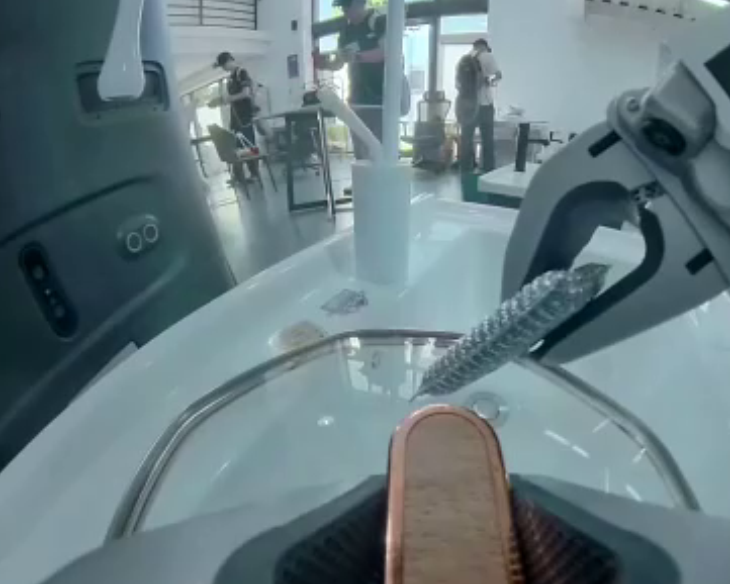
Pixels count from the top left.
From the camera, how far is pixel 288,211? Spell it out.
two hundred ninety-nine centimetres
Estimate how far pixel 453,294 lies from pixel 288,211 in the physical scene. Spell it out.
two hundred ninety-two centimetres
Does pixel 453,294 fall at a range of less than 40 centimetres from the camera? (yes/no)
yes
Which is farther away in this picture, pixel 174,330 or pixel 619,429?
pixel 174,330
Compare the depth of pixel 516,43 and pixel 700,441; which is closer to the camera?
pixel 700,441
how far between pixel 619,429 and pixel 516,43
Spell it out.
five hundred thirty-eight centimetres
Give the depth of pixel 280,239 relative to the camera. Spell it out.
two hundred forty-seven centimetres
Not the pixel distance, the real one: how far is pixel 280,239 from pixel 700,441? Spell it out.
two hundred fifty-eight centimetres
